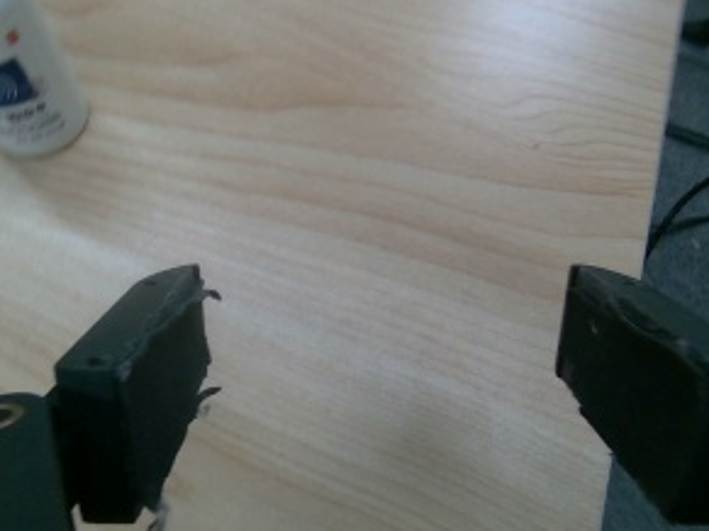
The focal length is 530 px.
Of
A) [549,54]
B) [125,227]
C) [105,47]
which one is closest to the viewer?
[125,227]

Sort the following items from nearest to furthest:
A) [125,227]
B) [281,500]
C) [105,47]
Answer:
[281,500] < [125,227] < [105,47]

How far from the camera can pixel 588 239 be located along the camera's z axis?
16.5 centimetres

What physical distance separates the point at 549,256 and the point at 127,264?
122 mm

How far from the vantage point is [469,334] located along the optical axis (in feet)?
0.483

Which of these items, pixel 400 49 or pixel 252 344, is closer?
pixel 252 344

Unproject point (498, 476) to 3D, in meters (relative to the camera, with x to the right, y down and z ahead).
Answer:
(0.036, 0.053, 0.132)

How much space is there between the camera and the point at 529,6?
0.207 metres

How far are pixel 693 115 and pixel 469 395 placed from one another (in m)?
1.110

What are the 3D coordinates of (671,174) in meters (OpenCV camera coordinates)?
(0.565, -0.163, 0.958)

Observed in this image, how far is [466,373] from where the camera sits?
14.3 centimetres

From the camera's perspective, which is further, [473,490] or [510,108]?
[510,108]

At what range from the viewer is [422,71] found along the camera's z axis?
0.187 m

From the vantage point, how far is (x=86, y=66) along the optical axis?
171 mm

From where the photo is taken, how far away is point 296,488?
0.126 metres

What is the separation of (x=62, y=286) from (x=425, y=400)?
0.333ft

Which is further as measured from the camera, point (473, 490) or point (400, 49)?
point (400, 49)

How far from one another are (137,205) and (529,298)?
0.117 metres

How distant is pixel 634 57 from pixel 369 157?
0.115 metres

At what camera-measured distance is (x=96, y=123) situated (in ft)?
0.534

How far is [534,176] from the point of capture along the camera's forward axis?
0.173m

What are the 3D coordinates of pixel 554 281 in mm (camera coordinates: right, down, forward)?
(59, 5, 158)

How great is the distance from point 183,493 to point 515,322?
97 millimetres
